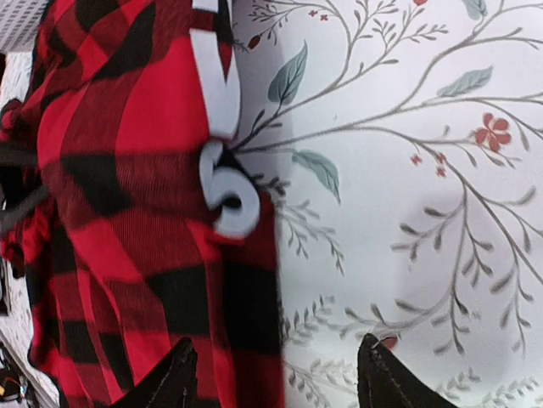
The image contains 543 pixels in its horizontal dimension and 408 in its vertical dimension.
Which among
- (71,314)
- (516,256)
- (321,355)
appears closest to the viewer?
(516,256)

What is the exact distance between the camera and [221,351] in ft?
0.38

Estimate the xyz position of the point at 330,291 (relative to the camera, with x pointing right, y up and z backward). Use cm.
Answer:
(2.3, -3.7, -11.4)

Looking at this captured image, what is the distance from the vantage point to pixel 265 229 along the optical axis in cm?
12.5

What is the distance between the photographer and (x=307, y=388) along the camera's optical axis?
0.12m

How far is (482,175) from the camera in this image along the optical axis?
3.50 inches

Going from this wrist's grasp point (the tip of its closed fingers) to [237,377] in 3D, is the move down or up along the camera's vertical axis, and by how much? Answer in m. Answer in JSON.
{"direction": "down", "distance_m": 0.032}

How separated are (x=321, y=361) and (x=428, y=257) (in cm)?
6.4

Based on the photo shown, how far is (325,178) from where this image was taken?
0.379ft

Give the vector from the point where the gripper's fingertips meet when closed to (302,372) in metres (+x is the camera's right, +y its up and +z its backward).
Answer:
(0.012, -0.026, -0.024)

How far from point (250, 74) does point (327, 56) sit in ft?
0.13

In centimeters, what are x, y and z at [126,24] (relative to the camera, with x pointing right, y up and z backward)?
(-8.8, 10.7, -13.6)

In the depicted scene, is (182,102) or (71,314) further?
(71,314)

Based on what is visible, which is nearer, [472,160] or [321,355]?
[472,160]

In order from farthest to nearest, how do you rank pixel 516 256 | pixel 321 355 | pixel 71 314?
pixel 71 314
pixel 321 355
pixel 516 256

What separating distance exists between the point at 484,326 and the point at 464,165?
2.52 inches

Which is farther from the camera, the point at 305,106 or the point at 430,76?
the point at 305,106

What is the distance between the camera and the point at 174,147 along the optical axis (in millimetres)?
98

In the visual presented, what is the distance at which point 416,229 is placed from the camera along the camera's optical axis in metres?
0.10

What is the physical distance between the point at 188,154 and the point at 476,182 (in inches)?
4.20

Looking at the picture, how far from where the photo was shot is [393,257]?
10.3 centimetres

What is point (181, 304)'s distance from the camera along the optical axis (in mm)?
120

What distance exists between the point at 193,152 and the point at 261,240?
4.9 centimetres

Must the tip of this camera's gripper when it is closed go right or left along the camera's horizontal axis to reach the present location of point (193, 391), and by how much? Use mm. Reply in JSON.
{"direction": "left", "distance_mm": 29}

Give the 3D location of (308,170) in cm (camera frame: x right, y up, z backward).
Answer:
(1.5, 1.3, -11.9)

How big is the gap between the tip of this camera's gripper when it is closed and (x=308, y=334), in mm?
28
